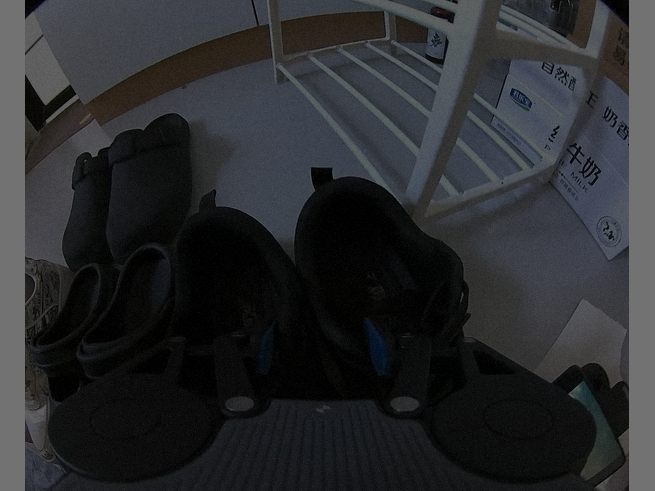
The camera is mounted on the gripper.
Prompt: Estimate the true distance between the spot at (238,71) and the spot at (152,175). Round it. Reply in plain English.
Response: As the crow flies, the spot at (238,71) to the spot at (152,175) is 13 in.

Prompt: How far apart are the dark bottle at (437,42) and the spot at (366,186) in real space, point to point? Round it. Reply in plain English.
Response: Taking depth into account, the dark bottle at (437,42) and the spot at (366,186) are 19 in apart.

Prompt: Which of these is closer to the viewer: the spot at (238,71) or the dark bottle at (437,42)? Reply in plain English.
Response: Measured from the camera, the closer of the spot at (238,71) and the dark bottle at (437,42) is the dark bottle at (437,42).

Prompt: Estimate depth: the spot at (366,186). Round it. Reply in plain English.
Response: The distance between the camera and the spot at (366,186) comes out to 6 in.

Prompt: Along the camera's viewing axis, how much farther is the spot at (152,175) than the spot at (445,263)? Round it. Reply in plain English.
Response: The spot at (152,175) sits deeper in the scene than the spot at (445,263), by 5 in.

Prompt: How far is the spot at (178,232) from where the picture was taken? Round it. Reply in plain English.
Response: The camera is separated from the spot at (178,232) by 11 in.

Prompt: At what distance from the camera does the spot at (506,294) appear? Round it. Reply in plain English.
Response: The distance from the camera to the spot at (506,294) is 9 in.

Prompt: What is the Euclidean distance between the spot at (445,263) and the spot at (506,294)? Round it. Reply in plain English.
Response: The vector from the spot at (445,263) to the spot at (506,294) has a length of 6 in.

